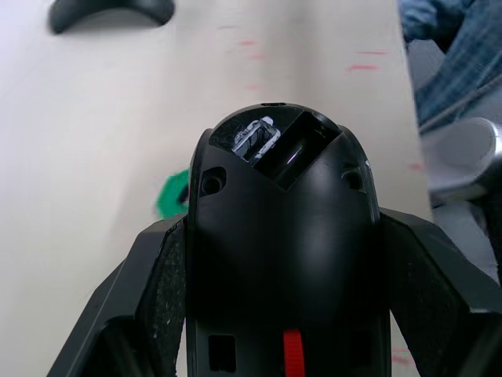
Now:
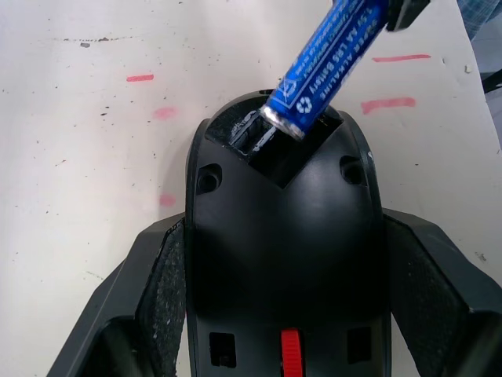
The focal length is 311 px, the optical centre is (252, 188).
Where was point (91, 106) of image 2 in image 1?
[223, 51]
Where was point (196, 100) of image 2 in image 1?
[273, 56]
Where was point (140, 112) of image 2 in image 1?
[246, 57]
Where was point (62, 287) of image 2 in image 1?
[200, 112]
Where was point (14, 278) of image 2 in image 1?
[178, 106]
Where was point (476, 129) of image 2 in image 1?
[403, 85]
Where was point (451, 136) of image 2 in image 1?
[391, 85]
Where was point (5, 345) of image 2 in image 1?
[171, 128]
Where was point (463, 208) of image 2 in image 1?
[392, 111]
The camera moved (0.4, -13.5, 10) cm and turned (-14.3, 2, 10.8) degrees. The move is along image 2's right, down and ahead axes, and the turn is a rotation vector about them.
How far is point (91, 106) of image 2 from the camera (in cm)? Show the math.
Same point in image 1: (223, 51)
Lens distortion: small
Corrected for the turn = (223, 51) rotated by (14.3, -2, -10.8) degrees = (169, -45)
Disparity in y = -45 - 106 = -151 px
Pixels from centre = -45 - 188 = -233 px
Depth = (focal length * move down - pixels from centre * move ahead) / disparity = (311 * (-13.5) - (-233) * 10) / (-151) = (-4198.5 - (-2330)) / (-151) = -1868.5 / (-151) = 12.4 cm
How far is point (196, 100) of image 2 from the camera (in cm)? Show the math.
Same point in image 1: (273, 56)
Lens distortion: small
Corrected for the turn = (273, 56) rotated by (14.3, -2, -10.8) degrees = (227, -49)
Disparity in y = -49 - 100 = -149 px
Pixels from centre = -49 - 188 = -237 px
Depth = (focal length * move down - pixels from centre * move ahead) / disparity = (311 * (-13.5) - (-237) * 10) / (-149) = (-4198.5 - (-2370)) / (-149) = -1828.5 / (-149) = 12.3 cm
